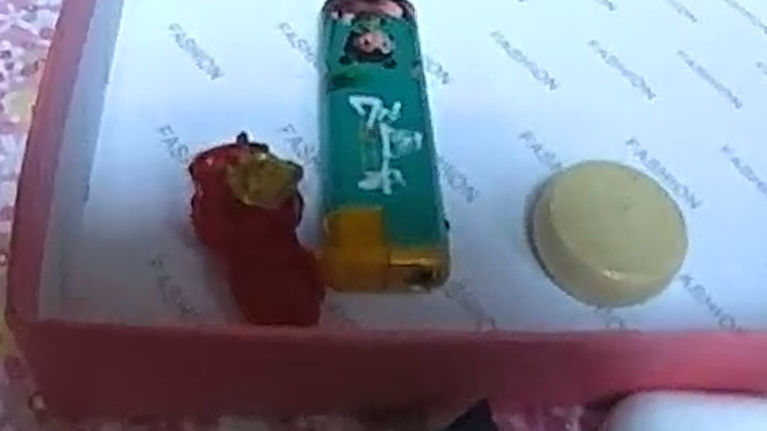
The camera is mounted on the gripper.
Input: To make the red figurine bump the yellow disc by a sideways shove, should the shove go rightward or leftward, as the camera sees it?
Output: rightward
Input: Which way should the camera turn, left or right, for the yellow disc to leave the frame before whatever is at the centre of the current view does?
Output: left
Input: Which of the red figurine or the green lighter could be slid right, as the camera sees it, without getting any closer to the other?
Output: the green lighter
